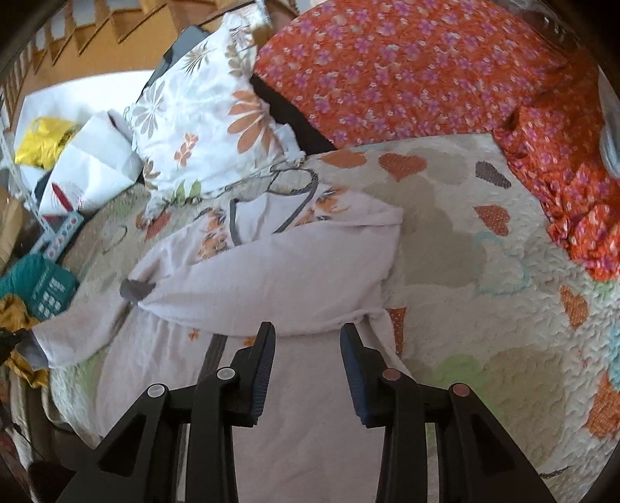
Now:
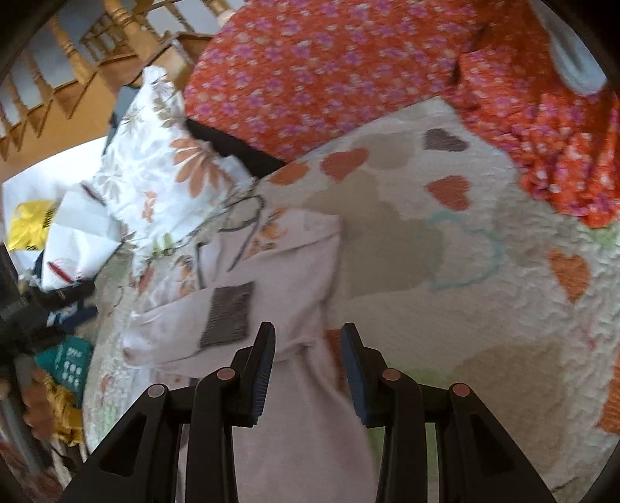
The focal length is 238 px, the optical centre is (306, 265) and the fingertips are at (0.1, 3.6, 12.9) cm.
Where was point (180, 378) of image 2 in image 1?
[197, 333]
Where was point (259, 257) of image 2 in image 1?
[314, 226]
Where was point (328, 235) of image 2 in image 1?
[392, 223]
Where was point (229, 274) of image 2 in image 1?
[276, 236]
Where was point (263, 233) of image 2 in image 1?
[320, 205]
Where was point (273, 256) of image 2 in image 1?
[331, 228]
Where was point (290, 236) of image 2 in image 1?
[350, 214]
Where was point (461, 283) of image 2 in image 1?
[496, 292]
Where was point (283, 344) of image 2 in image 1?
[343, 313]
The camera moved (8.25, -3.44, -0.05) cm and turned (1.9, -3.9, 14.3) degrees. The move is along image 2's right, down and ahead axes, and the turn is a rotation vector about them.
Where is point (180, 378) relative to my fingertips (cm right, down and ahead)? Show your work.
In image 1: (197, 333)
Lens distortion: too large to triangulate
Depth by eye ≈ 26.4 cm
Right of the camera ≈ -17.0 cm
Down from the camera ≈ 15.4 cm
Offset = (right, down, depth) - fingertips = (-17.0, 15.4, 26.4) - (0.1, 3.6, 12.9) = (-17.1, 11.8, 13.5) cm
If I closed now, would that point be between the fingertips? no
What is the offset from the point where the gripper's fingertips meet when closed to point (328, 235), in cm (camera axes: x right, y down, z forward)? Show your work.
In image 1: (392, 223)
Lens distortion: small
Corrected for the turn = (392, 223) rotated by (-1.9, 3.9, -14.3) degrees = (398, 208)
Shift in x = 398 - 328 = 70 px
Pixels from centre = 398 - 306 = 92 px
Depth = (focal length · move right - pixels from centre · move ahead) / shift = (238 · 8.25 - 92 · (-0.05)) / 70 = (1963.5 - (-4.6)) / 70 = 1968.1 / 70 = 28.1 cm
Right of the camera = (x - centre x) · depth / focal length = (328 - 306) · 28.1 / 238 = 2.6 cm
Down from the camera = (y - centre y) · depth / focal length = (235 - 265) · 28.1 / 238 = -3.5 cm
Offset = (right, down, depth) - fingertips = (2.6, -3.5, 28.1) - (0.1, 3.6, 12.9) = (2.5, -7.1, 15.2) cm
If I closed now, would that point be between the fingertips? no
